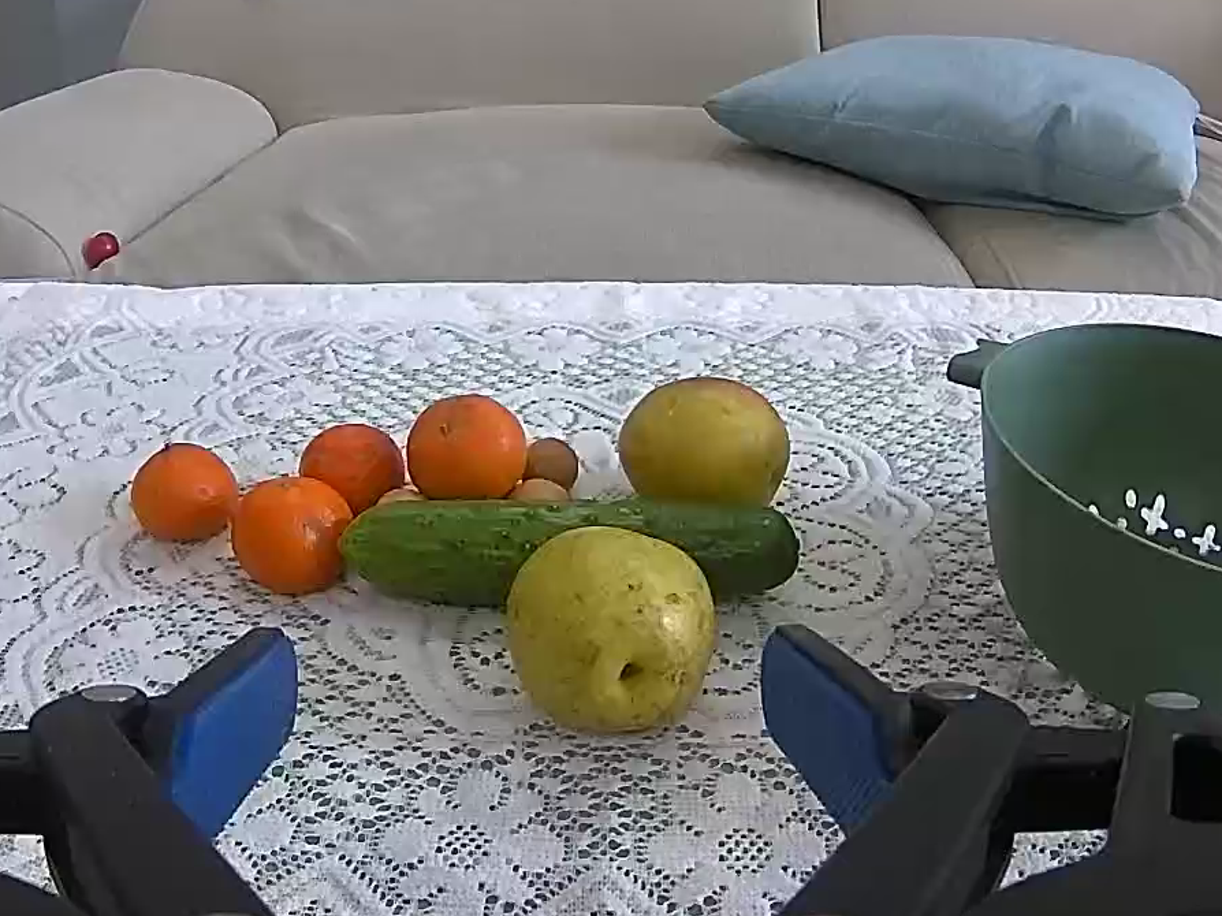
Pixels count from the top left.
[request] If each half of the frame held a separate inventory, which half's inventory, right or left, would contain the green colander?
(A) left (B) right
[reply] B
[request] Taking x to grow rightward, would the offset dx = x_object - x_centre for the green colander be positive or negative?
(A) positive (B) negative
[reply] A
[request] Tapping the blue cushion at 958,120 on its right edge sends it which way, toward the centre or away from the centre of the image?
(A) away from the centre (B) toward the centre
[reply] B
